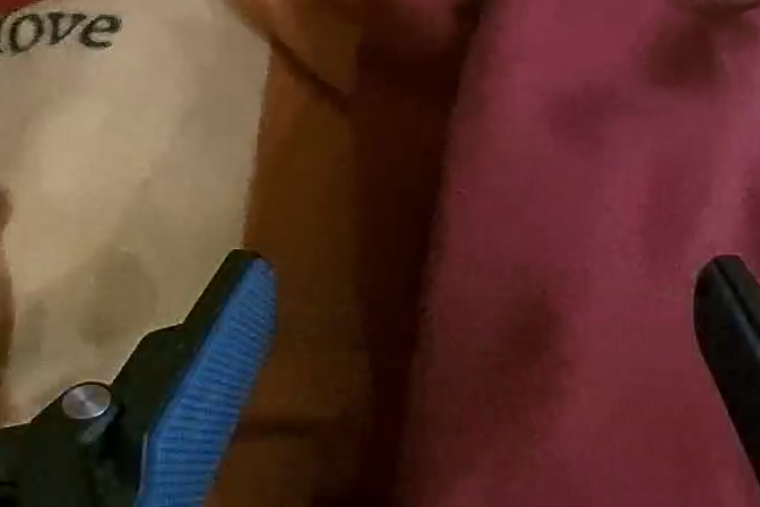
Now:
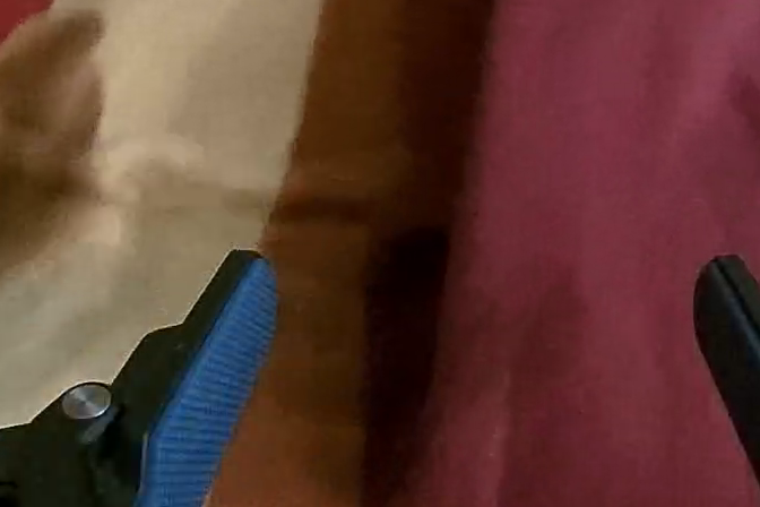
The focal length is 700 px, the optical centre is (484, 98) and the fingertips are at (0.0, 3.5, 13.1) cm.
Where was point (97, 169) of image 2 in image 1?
[15, 386]
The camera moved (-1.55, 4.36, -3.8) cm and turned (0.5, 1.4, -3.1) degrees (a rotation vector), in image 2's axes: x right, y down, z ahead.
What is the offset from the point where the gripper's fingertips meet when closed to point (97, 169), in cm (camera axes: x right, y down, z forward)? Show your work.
In image 1: (15, 386)
Lens distortion: too large to triangulate
Depth ≈ 15.5 cm
Right of the camera ≈ -9.6 cm
Down from the camera ≈ 1.8 cm
From the fingertips = (right, down, depth) − fingertips = (-9.6, 1.8, 15.5) − (0.0, 3.5, 13.1) = (-9.6, -1.7, 2.4) cm
Between the fingers? no
